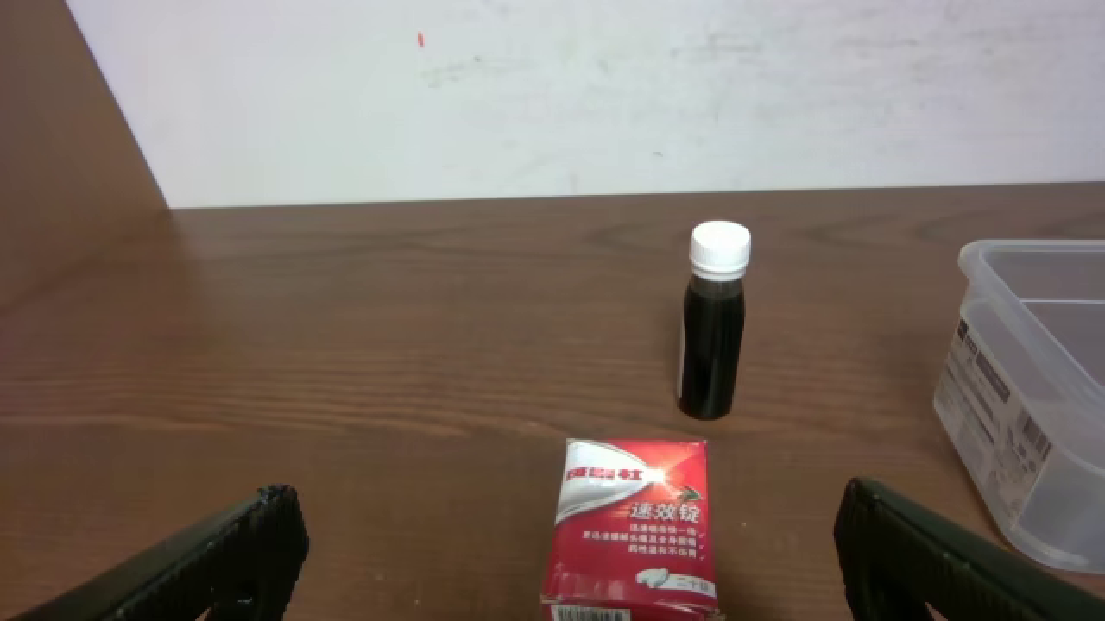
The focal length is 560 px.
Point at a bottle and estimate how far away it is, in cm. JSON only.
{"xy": [712, 301], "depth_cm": 28.9}
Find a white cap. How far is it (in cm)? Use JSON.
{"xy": [719, 238], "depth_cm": 27.4}
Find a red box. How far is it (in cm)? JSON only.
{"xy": [631, 563], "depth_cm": 19.6}
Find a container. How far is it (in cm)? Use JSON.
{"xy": [1019, 402], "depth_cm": 23.0}
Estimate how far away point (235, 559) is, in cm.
7.7
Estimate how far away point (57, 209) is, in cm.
53.3
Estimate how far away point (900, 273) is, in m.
0.441
